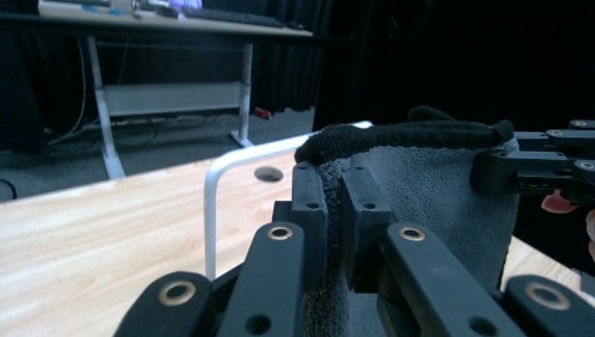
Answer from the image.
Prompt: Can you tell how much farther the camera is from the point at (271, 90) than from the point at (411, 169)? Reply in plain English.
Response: Roughly 2237 millimetres farther from the camera.

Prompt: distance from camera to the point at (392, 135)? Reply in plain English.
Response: That's 137 millimetres.

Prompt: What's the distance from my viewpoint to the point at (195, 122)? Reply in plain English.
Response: About 2092 millimetres.

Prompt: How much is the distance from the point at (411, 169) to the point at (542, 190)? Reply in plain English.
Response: roughly 76 millimetres

